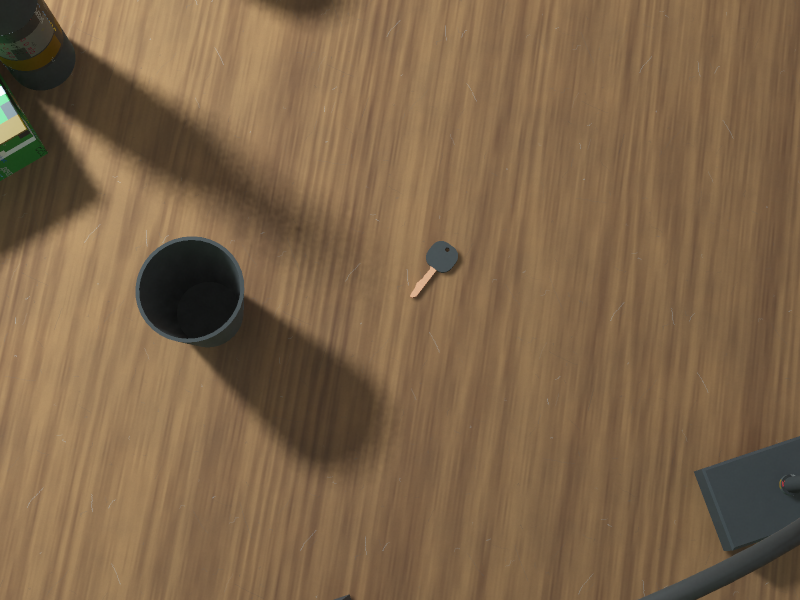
The cup near (192, 292) has a depth from the camera of 1.017 m.
The photo places the key near (437, 263) at a depth of 1.024 m.
The point at (482, 273) sits 1.025 m from the camera.
The Euclidean distance from the key near (437, 263) to the cup near (192, 292) measures 0.214 m.
The point at (407, 292) and the point at (783, 513) are 0.360 m apart.
In camera coordinates, the point at (621, 155) has a depth of 1.048 m.
